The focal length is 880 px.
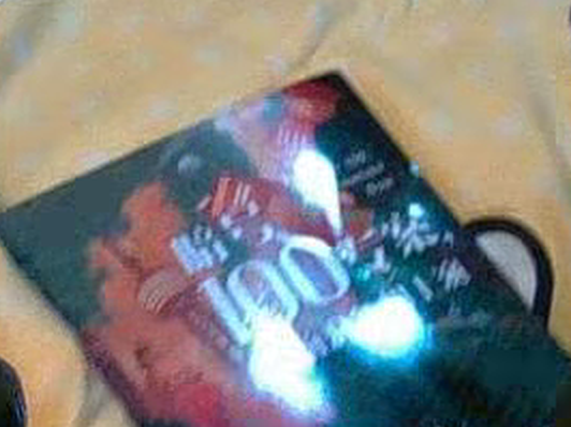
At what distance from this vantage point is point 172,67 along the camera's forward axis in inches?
12.89

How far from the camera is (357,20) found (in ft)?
1.15

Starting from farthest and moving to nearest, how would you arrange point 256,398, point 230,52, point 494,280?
point 230,52 > point 494,280 > point 256,398

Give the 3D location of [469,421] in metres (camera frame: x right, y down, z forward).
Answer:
(0.052, 0.059, 0.247)

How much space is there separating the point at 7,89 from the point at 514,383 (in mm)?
202

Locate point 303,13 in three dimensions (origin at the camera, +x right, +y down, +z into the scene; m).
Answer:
(0.006, -0.077, 0.353)

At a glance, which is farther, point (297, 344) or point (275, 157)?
point (275, 157)

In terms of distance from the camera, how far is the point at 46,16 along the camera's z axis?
345 millimetres

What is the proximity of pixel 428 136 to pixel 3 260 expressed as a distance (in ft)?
0.50

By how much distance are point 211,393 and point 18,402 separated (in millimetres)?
145

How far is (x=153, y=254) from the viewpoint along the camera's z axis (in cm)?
26.4

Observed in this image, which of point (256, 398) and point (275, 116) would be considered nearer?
point (256, 398)

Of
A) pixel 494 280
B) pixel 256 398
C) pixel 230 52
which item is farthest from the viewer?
pixel 230 52

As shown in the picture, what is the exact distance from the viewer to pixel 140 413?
23.0 centimetres

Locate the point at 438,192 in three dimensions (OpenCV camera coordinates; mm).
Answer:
(50, -7, 298)

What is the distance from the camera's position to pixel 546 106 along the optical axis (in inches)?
12.93

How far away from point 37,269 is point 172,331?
4.5cm

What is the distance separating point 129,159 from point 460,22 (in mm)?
148

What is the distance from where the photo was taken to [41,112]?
30.8cm

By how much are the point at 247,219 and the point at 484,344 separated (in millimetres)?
82

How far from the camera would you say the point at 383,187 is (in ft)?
0.96

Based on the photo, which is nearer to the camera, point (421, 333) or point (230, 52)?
point (421, 333)

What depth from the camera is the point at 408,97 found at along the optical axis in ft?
1.06
